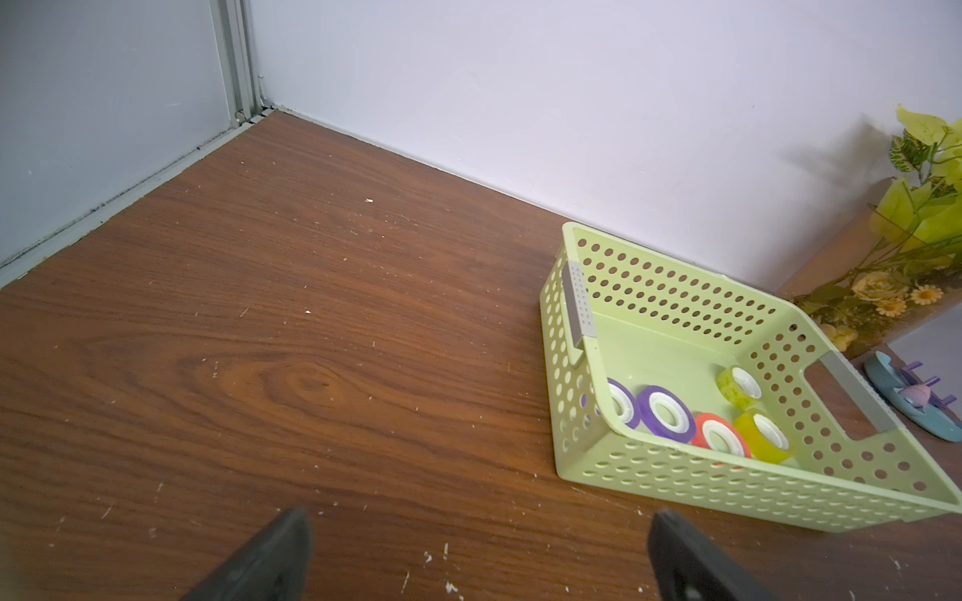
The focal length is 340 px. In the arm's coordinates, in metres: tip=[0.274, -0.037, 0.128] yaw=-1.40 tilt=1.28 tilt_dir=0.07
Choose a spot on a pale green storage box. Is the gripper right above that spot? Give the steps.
Pale green storage box: at (677, 479)
Where the gripper would land: (407, 593)
Error right in the image ≈ 0.160 m
Error up in the image ≈ 0.058 m
Image right, in the arm's axes = (cos(yaw), sin(yaw)) = (cos(-1.40), sin(-1.40)) = (0.170, -0.985)
Image up, in the arm's axes = (-sin(yaw), cos(yaw)) = (0.985, 0.170)
Move = error right × image right + error up × image up = 0.160 × (0.170, -0.985) + 0.058 × (0.985, 0.170) = (0.084, -0.148) m
Target = tip + move = (0.274, -0.037) + (0.084, -0.148) = (0.358, -0.185) m
Length of the move = √(0.084² + (-0.148)²) = 0.170 m
Lined up (within 0.02 m)? 0.170 ≥ 0.02, so no
